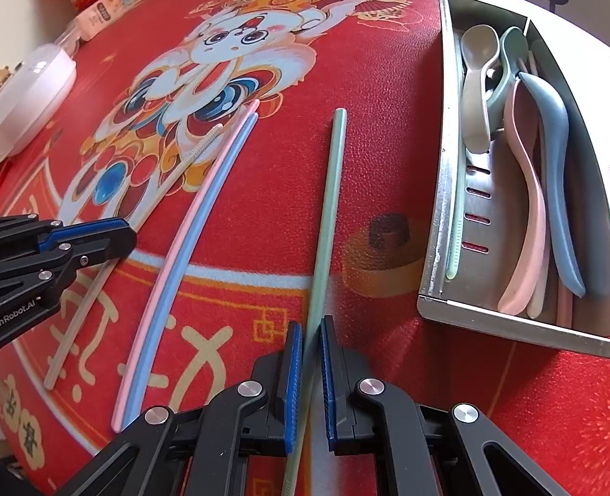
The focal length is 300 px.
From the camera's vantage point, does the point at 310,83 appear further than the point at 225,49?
No

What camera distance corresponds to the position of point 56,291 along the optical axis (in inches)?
3.81

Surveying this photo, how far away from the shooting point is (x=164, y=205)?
173 millimetres

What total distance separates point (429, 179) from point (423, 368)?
0.096 m

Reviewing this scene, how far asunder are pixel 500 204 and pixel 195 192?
0.175m

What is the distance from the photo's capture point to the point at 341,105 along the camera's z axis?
0.178 metres

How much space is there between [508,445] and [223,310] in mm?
130

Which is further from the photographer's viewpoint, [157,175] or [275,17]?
[275,17]

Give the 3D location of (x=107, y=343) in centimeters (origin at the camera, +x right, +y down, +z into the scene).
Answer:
(-12.0, 5.6, 14.5)

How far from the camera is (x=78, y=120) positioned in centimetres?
26.4

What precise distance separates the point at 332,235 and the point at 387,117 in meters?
0.088

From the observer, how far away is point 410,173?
15.0cm

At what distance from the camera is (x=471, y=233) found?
0.131 m

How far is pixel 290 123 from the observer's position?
179mm

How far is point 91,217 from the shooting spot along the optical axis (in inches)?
7.35

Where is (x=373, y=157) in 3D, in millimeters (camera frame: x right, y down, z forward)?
(38, -51, 158)

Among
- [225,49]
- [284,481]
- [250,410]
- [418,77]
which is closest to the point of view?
[250,410]

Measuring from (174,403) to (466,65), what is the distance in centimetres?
29.3

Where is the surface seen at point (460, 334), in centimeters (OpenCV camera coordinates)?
(6.9, 3.8, 11.5)

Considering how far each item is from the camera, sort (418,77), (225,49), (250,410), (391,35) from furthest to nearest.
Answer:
(225,49) > (391,35) > (418,77) > (250,410)

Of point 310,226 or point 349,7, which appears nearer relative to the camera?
point 310,226

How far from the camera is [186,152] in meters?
0.187

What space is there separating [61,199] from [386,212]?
10.94 inches
